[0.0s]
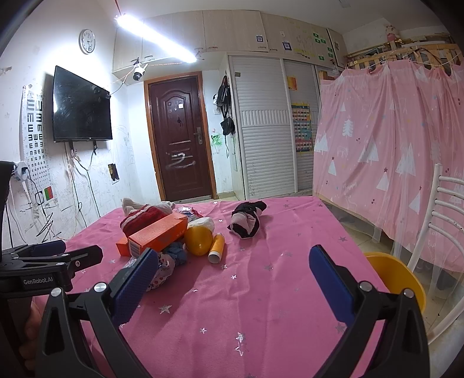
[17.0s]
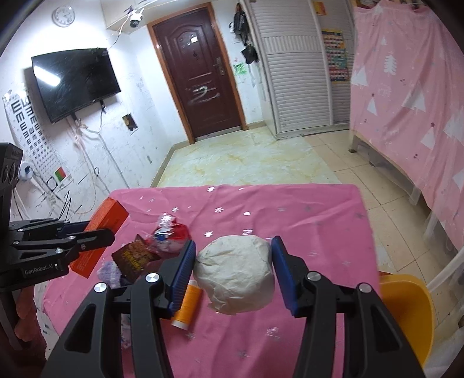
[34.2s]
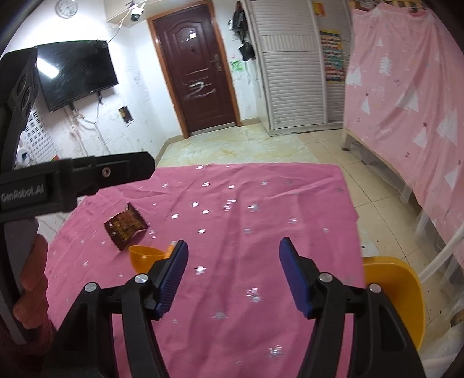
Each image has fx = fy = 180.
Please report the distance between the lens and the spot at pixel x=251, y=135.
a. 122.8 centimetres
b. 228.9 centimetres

b

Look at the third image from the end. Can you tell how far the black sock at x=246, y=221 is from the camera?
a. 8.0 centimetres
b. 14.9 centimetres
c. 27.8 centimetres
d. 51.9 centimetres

c

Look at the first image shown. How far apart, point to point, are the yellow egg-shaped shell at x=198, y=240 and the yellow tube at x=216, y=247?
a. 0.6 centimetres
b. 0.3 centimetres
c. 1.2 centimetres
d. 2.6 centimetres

d

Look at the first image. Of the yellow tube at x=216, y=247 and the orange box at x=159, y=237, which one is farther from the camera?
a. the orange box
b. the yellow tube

b

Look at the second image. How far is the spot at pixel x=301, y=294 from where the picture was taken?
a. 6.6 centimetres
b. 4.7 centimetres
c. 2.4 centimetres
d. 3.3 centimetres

a

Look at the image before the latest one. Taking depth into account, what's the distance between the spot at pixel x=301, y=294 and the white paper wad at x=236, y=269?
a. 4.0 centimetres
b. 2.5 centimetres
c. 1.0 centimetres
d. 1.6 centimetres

a

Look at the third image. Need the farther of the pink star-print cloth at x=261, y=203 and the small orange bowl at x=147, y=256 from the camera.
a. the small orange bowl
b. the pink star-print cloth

b

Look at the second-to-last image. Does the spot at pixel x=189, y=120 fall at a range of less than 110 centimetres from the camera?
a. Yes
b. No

b

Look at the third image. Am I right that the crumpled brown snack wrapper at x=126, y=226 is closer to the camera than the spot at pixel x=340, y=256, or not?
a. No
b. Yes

a

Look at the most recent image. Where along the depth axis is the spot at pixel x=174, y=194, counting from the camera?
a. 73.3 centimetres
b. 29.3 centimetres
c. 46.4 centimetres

b

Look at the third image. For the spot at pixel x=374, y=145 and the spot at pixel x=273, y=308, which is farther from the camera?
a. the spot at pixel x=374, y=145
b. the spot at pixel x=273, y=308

a

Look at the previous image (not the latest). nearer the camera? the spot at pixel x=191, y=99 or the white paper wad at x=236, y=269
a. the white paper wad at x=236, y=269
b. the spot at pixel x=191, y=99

a

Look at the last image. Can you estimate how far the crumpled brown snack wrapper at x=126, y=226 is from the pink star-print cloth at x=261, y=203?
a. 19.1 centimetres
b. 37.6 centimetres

a

